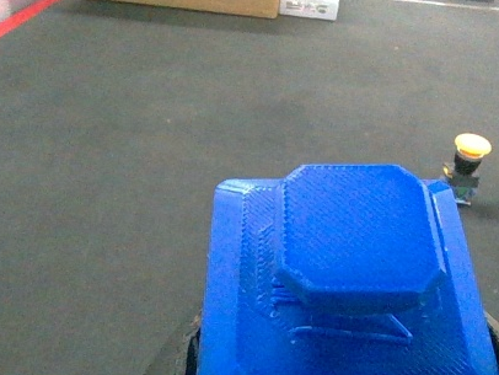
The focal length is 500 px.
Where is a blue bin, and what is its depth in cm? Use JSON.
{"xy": [348, 369], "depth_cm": 6.7}
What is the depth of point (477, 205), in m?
0.590
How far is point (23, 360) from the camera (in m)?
0.376
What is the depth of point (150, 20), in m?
1.067
